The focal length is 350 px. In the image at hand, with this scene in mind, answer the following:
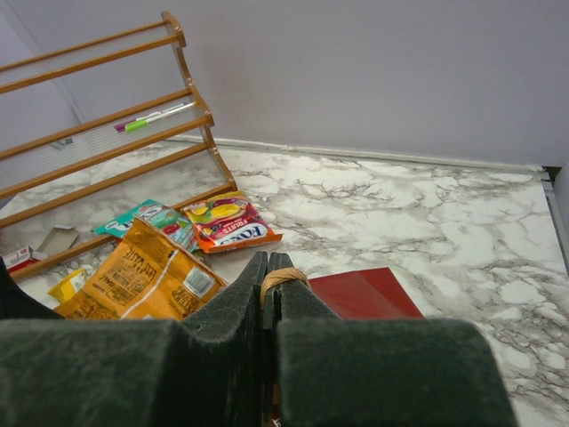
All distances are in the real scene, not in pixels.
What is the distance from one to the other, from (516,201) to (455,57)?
278 mm

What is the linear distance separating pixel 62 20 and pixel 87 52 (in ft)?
0.908

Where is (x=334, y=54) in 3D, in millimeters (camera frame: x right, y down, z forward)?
(90, -296, 643)

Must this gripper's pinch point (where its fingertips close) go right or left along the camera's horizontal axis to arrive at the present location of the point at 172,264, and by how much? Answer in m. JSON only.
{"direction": "left", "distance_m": 0.159}

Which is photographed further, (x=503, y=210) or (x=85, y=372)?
(x=503, y=210)

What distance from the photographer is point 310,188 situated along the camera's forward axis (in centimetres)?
71.1

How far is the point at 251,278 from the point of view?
0.108 m

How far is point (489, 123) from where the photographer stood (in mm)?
658

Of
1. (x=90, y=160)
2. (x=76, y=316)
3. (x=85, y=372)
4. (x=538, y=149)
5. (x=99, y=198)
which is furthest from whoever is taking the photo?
(x=99, y=198)

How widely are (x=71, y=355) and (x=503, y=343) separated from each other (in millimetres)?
557

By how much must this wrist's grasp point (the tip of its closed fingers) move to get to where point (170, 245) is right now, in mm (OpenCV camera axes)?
(-164, 26, 366)

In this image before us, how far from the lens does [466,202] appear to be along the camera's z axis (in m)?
0.638

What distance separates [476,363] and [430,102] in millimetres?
716

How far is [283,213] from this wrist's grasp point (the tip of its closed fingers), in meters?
0.522

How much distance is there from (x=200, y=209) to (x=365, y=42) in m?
0.418

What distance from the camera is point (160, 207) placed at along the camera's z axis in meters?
0.653

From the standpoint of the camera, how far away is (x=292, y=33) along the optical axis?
635 mm

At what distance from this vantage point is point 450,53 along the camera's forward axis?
58.9 centimetres

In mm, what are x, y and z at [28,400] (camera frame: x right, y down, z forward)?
(-22, 16, 30)

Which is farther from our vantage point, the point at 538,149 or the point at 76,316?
the point at 538,149

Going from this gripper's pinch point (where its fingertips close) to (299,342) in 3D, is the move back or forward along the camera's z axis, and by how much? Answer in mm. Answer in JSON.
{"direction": "back", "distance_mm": 116}

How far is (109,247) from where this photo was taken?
2.170 ft

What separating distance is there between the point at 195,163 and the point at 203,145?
0.148 ft

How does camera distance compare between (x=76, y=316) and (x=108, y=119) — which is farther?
(x=108, y=119)

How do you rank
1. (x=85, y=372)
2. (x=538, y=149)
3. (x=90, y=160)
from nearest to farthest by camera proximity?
(x=85, y=372) < (x=90, y=160) < (x=538, y=149)

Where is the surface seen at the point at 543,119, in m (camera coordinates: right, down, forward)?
(0.466, -0.173, 0.625)

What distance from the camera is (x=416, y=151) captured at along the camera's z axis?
74.6cm
